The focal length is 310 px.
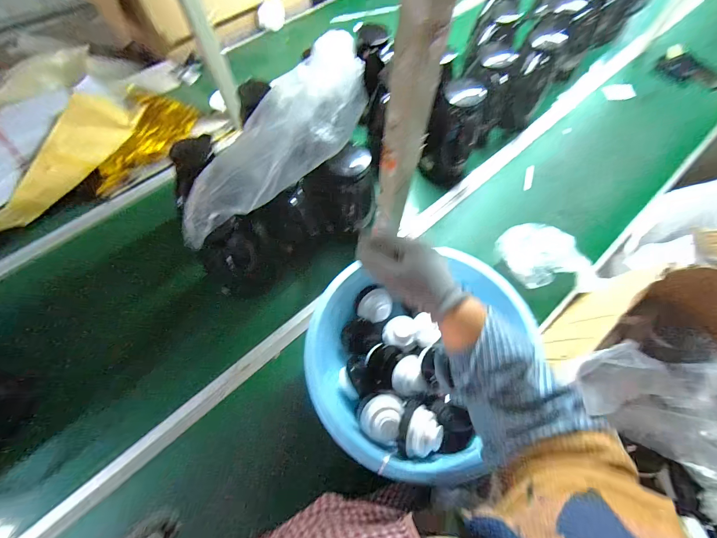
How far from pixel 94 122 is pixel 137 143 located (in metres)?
0.167

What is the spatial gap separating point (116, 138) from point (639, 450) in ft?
4.814

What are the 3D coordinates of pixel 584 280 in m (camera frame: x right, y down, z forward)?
(0.496, 0.025, 0.687)

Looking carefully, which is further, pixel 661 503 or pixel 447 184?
pixel 447 184

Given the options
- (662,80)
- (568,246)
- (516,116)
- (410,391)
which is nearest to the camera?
(410,391)

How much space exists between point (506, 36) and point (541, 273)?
0.625 meters

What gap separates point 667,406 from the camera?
0.579 m

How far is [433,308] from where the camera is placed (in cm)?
34.1

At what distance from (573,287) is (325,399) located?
1.922 ft

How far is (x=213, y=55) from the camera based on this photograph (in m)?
0.712

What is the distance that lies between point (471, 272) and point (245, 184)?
1.282 ft

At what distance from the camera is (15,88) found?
0.766 m

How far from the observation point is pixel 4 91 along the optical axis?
29.67 inches

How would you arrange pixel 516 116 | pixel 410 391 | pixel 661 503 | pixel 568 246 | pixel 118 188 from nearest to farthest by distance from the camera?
pixel 661 503, pixel 410 391, pixel 568 246, pixel 118 188, pixel 516 116

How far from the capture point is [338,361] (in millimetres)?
575

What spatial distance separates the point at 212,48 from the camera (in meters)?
0.703

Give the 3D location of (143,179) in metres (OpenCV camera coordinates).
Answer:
(-0.546, -0.227, 0.795)

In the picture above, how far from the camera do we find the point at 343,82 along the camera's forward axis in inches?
15.68

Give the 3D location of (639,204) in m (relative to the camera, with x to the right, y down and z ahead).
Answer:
(0.717, -0.165, 0.798)

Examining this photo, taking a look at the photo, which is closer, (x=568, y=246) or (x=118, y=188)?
(x=568, y=246)

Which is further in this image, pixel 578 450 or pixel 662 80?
pixel 662 80

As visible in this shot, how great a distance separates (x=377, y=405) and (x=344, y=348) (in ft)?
0.473

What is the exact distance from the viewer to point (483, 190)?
80.9 cm
